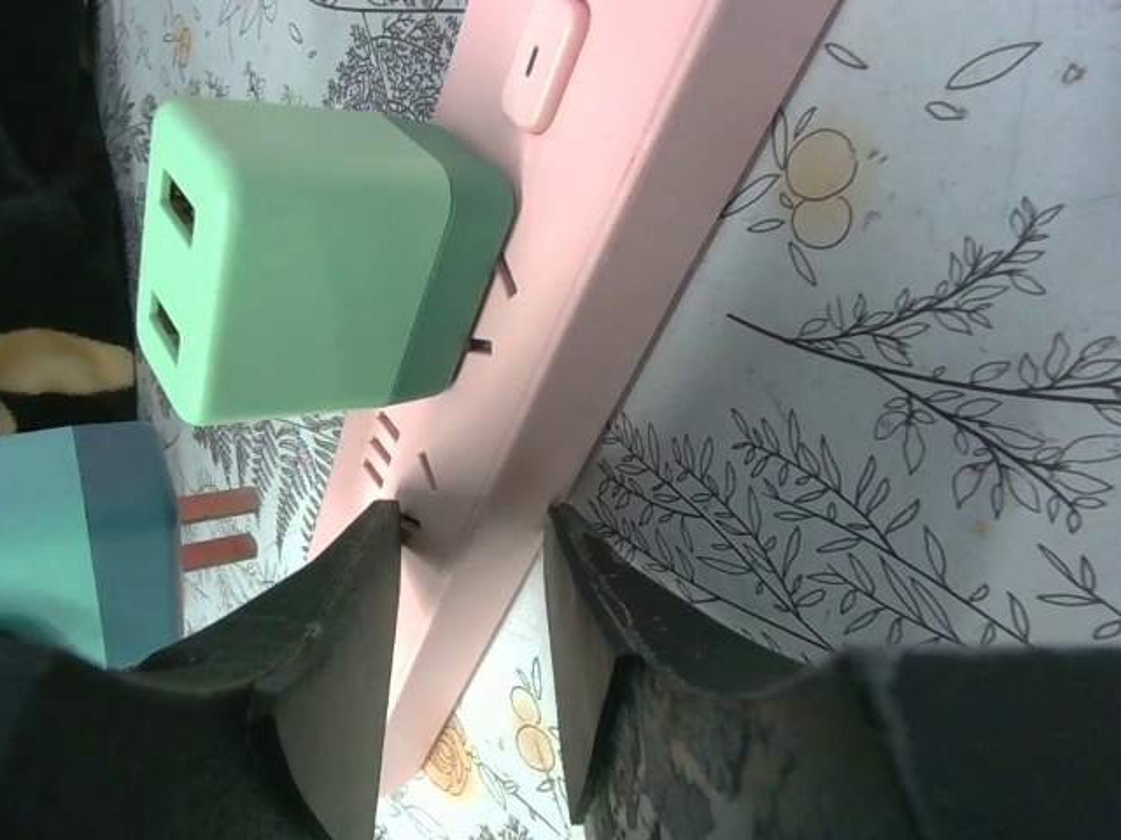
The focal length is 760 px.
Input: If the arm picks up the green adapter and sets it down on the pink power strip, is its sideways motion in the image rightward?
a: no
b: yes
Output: b
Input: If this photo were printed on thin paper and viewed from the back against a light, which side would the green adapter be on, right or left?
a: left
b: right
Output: b
